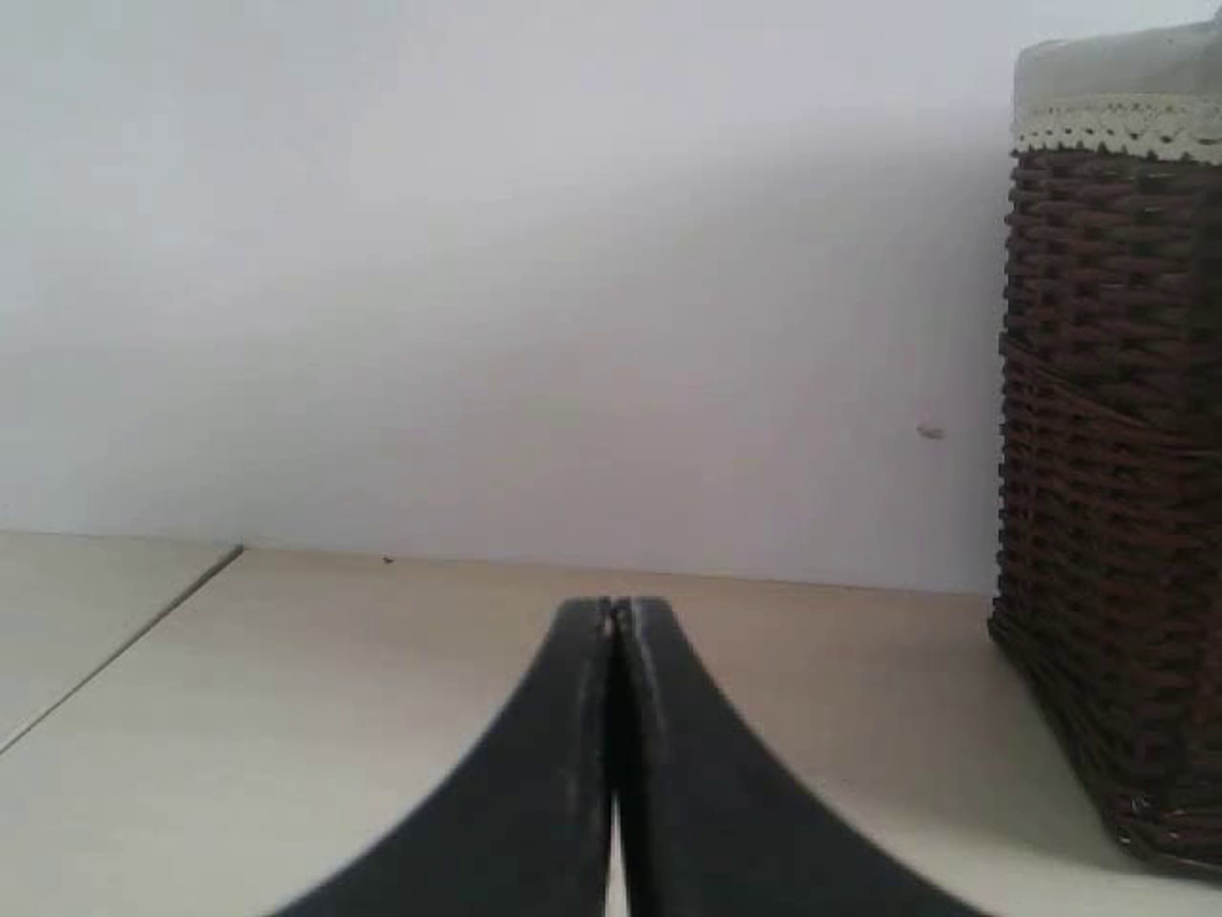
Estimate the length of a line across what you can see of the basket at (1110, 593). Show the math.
Real size ≈ 30.2 cm
Opposite edges: (1105, 151), (1105, 820)
Apparent size = 820 - 151 = 669 px
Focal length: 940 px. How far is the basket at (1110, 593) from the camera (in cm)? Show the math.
Depth = focal length * real size / apparent size = 940 * 30.2 / 669 = 42.4 cm
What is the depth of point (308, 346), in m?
0.67
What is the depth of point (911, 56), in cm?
55.5
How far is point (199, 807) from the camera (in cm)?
46.0
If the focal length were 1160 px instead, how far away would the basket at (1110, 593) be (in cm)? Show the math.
Depth = focal length * real size / apparent size = 1160 * 30.2 / 669 = 52.4 cm
